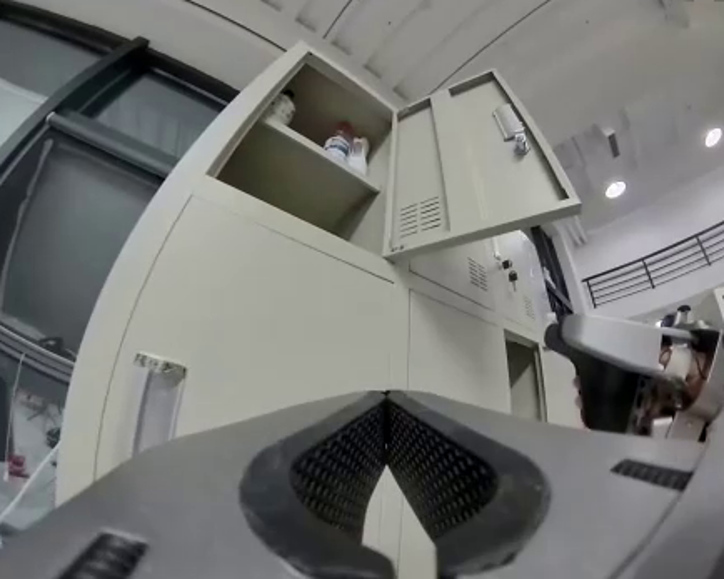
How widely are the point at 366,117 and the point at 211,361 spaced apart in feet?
2.012

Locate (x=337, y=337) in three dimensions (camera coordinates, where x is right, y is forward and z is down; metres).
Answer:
(-0.026, 0.270, 0.052)

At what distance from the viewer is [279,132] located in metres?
0.371

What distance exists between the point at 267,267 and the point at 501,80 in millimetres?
545

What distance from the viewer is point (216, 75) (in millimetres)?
1027

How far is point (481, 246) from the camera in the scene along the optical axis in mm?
559

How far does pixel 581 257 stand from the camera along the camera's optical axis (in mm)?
4945

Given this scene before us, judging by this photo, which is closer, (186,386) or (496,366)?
(186,386)

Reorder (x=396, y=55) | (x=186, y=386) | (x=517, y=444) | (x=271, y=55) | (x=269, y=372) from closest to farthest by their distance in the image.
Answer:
(x=517, y=444) < (x=186, y=386) < (x=269, y=372) < (x=271, y=55) < (x=396, y=55)

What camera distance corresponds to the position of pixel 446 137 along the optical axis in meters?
0.386

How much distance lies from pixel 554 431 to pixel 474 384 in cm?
36.7

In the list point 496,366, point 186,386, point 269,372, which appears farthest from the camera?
point 496,366

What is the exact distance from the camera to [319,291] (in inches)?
10.76

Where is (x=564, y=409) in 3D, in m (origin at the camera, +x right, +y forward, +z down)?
(0.537, 0.532, 0.342)

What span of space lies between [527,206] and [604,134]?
513.7 cm

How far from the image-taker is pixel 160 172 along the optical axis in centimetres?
78.6

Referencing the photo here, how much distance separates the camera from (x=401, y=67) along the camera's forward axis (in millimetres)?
1167

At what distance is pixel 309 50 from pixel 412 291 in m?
0.548

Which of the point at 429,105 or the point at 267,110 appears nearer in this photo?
the point at 267,110

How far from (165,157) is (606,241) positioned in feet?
25.065

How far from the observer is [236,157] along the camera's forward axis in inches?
15.89

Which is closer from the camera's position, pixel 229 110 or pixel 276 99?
pixel 229 110

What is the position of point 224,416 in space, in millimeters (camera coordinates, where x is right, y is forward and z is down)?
(-113, 186, 104)
